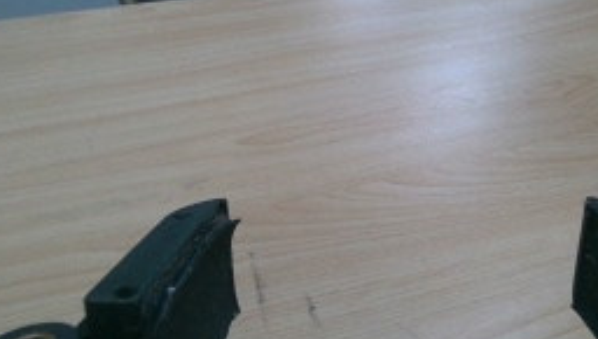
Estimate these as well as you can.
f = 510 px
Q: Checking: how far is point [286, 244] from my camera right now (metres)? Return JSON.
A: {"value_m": 0.253}
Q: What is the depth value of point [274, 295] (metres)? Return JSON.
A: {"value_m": 0.232}
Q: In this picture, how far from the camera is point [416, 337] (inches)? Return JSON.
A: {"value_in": 8.4}
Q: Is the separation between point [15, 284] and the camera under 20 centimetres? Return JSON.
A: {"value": false}
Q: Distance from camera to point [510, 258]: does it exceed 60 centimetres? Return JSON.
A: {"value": false}
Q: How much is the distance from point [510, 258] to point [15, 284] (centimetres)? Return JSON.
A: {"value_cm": 23.4}
